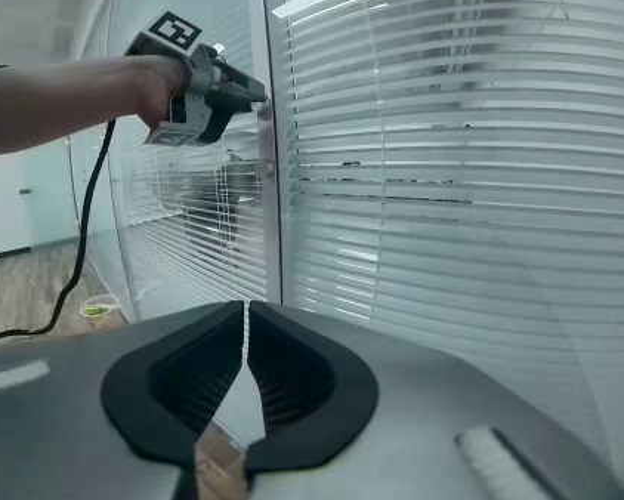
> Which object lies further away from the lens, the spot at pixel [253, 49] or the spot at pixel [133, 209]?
spot at pixel [133, 209]
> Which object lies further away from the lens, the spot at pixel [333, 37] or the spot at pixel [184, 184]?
spot at pixel [184, 184]
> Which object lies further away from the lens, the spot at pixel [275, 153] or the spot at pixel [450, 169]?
spot at pixel [275, 153]
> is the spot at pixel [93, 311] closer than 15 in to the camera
no
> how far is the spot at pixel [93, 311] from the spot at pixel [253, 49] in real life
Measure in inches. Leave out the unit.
54.8
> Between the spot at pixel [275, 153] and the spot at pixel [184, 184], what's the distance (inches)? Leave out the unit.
10.5
